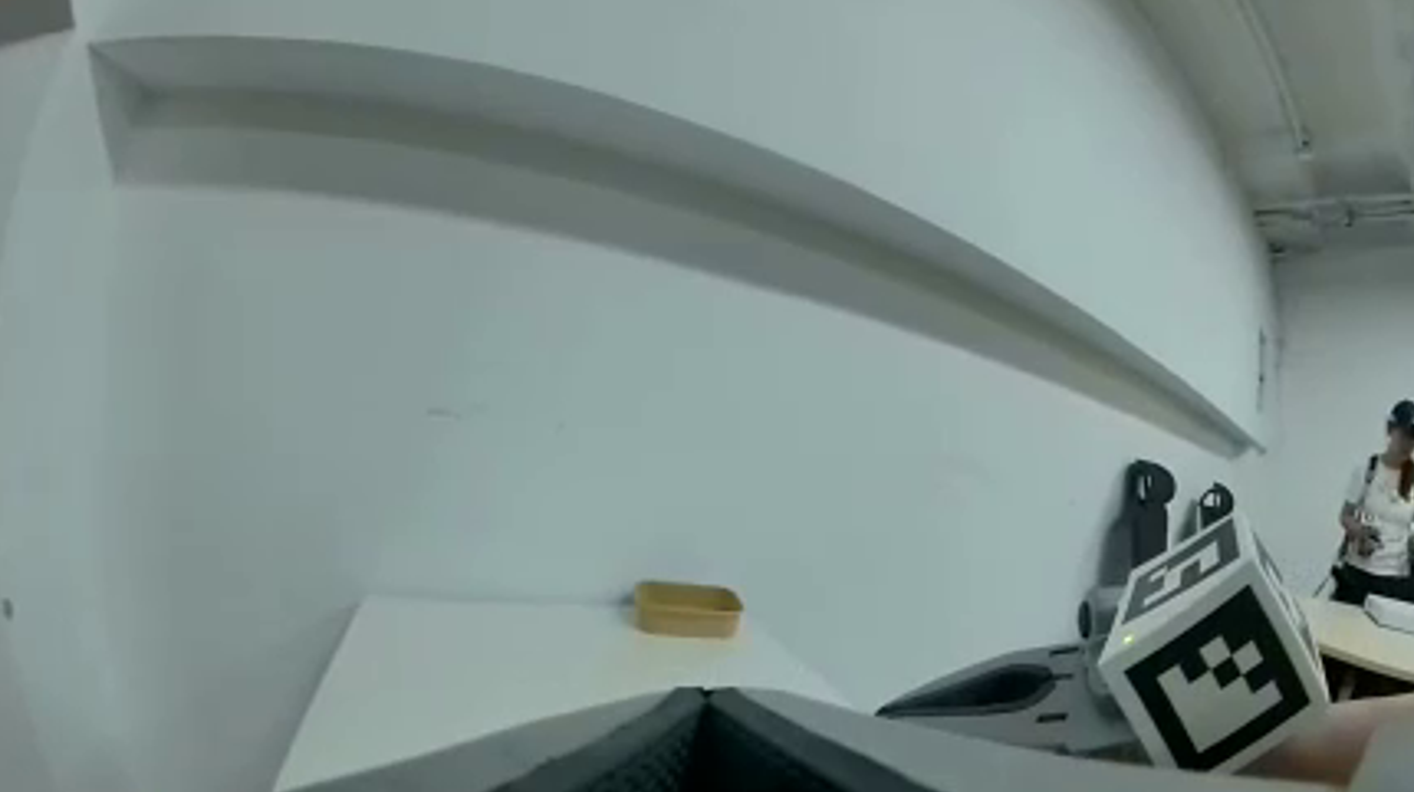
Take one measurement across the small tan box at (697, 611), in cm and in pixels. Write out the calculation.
Actual size ≈ 16.6 cm
Opposite edges: (634, 606), (743, 615)
Apparent size = √((743 − 634)² + (615 − 606)²) = 109 px
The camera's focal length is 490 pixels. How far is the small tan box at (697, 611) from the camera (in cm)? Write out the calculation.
Distance from the camera = focal length × actual size ÷ apparent size = 490 × 16.6 ÷ 109 = 74.6 cm
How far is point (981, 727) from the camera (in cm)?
18.4
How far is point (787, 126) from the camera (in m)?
0.681
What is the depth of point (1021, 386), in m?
1.188
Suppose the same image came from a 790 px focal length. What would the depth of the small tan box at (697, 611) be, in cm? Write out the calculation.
Distance from the camera = focal length × actual size ÷ apparent size = 790 × 16.6 ÷ 109 = 120.3 cm
